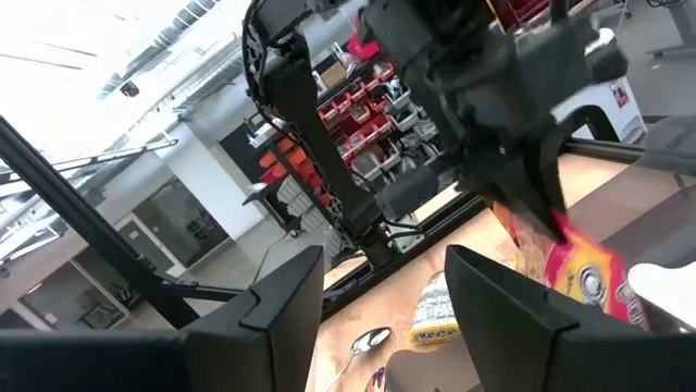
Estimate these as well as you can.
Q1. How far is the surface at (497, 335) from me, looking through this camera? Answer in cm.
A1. 7.6

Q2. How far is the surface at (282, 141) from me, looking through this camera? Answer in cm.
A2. 256.9

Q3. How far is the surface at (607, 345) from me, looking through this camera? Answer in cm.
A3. 4.8

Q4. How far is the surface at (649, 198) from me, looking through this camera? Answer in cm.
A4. 39.2

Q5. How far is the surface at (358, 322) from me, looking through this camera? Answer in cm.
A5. 58.2

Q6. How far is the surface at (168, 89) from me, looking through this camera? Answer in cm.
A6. 417.3

